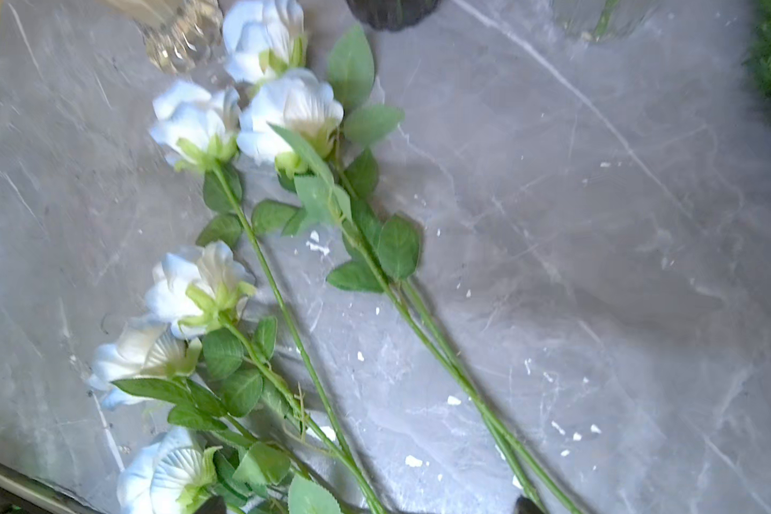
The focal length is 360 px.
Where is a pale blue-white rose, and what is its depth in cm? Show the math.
Position in the image: (263, 22)
Endpoints: (227, 50), (303, 22)
Size in pixels = √((303 − 227)² + (50 − 22)²) = 81 px
True size ≈ 6.9 cm
Distance from the camera = focal length × true size / size in pixels = 360 × 6.9 / 81 = 30.7 cm
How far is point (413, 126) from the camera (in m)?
0.31
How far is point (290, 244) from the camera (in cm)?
33.2
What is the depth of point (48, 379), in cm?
38.4
